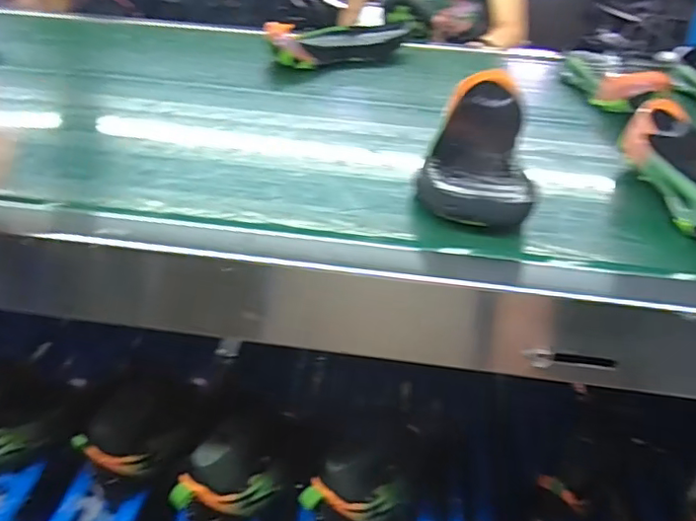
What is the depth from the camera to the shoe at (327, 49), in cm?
89.0
